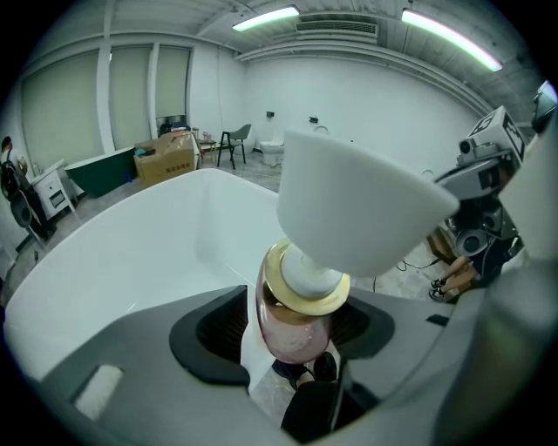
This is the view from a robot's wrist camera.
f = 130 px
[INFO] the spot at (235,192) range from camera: 0.60m
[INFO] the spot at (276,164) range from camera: 2.66m
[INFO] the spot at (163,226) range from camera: 0.51m
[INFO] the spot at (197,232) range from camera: 0.67m
